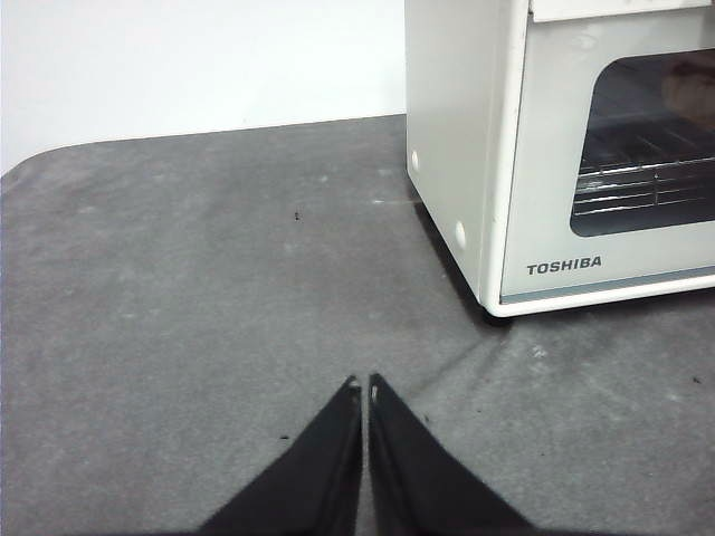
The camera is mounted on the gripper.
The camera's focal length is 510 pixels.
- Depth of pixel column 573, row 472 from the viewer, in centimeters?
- Approximately 22.9cm.
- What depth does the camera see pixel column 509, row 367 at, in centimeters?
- Close to 28.4cm.
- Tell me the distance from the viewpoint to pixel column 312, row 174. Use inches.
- It's 21.1in away.
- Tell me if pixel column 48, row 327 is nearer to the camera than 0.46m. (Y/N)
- Y
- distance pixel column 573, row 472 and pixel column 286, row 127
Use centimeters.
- They're about 56.3cm apart.
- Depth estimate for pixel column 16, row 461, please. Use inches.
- Roughly 9.9in.
